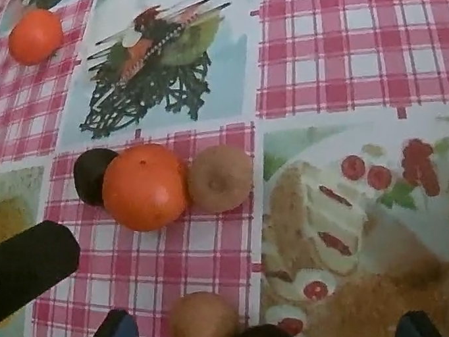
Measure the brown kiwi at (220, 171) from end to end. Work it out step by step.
Actual size: about 2.5 cm
Edges: (220, 145), (220, 212)
Size in pixels = 212 - 145 = 67 px
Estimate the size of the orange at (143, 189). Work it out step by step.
Actual size: about 3.4 cm
Edges: (139, 144), (148, 230)
Size in pixels = sqrt((148 - 139)^2 + (230 - 144)^2) = 86 px
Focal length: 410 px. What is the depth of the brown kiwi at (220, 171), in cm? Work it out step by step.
Distance from the camera = focal length * actual size / size in pixels = 410 * 2.5 / 67 = 15.3 cm
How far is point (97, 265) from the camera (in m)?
0.174
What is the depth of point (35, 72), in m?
0.230
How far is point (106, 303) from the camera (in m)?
0.168
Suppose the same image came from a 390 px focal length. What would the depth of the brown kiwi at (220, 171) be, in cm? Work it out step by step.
Distance from the camera = focal length * actual size / size in pixels = 390 * 2.5 / 67 = 14.6 cm
